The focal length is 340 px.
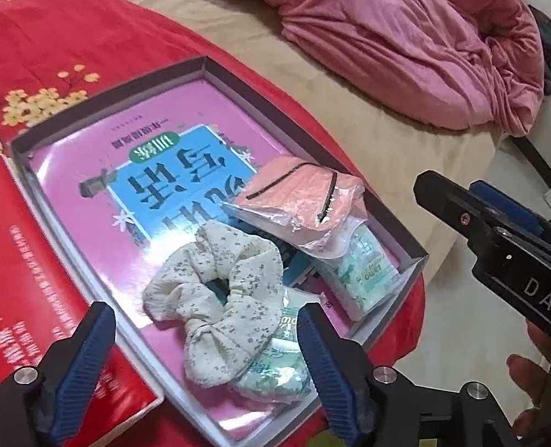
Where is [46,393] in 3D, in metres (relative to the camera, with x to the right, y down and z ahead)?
(-0.056, 0.045, 0.063)

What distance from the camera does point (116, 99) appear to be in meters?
0.279

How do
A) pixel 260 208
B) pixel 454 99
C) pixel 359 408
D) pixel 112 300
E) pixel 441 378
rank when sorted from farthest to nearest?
pixel 441 378 > pixel 454 99 > pixel 260 208 > pixel 112 300 > pixel 359 408

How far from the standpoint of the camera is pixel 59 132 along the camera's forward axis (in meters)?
0.248

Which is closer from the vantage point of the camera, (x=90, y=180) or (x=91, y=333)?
(x=91, y=333)

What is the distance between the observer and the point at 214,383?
17.1cm

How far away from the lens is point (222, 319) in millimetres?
190

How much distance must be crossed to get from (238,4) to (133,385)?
1.947 ft

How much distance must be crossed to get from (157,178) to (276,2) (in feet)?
1.265

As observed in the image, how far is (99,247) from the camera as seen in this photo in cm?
22.5

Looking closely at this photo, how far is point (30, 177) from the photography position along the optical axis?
0.725 ft

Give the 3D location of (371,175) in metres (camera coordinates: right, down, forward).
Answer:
(0.108, -0.052, 0.359)

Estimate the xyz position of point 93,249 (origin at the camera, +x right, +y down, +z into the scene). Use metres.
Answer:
(-0.134, 0.020, 0.223)

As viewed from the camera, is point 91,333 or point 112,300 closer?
point 91,333

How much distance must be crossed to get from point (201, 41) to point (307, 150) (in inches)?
8.52

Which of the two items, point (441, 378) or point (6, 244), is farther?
point (441, 378)

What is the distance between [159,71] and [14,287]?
25.5 cm

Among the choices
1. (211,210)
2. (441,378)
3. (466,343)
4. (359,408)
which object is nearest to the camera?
(359,408)

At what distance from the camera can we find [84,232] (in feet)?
0.740

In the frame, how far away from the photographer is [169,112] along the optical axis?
1.007ft

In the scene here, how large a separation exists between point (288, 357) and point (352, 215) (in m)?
0.116

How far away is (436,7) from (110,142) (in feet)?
1.828

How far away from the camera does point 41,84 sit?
28.7cm
